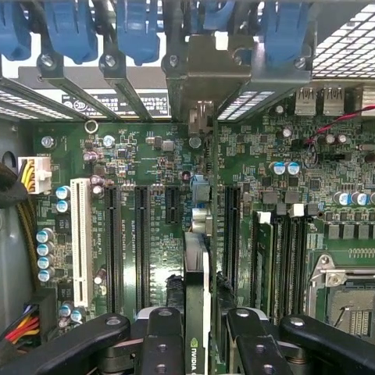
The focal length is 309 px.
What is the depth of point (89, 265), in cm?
20.9
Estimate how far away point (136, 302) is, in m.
0.218
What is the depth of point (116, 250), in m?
0.215
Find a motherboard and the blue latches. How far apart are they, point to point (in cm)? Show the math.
Motherboard: at (150, 163), depth ~ 21.0 cm
Blue latches: at (71, 32), depth ~ 8.4 cm
Offset across the image ~ 2.7 cm
Depth offset = 21.0 - 8.4 = 12.6 cm
Total distance = sqrt(offset across the image**2 + depth offset**2) = sqrt(2.7**2 + 12.6**2) = 12.9 cm
